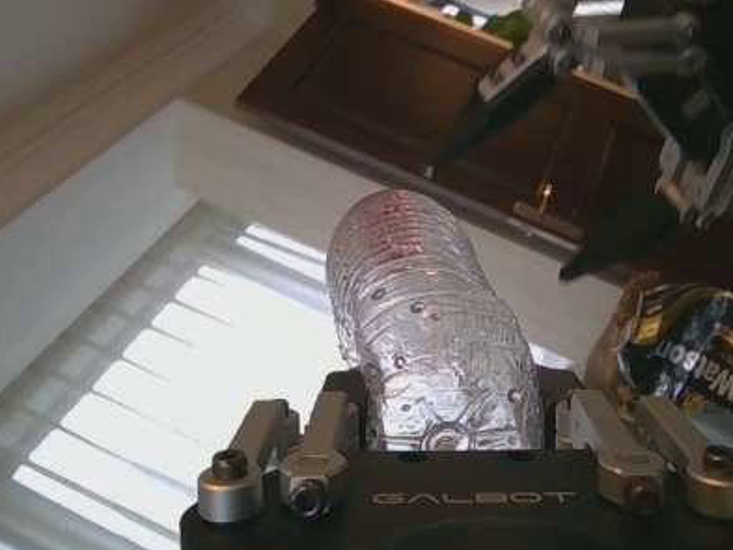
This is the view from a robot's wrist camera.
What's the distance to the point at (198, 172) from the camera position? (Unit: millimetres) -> 2717mm
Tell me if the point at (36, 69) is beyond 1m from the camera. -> Yes
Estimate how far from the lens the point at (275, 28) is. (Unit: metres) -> 2.865m
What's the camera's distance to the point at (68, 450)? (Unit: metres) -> 2.496m
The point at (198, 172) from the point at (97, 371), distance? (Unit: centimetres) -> 79.7cm
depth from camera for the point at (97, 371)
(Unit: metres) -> 2.706m
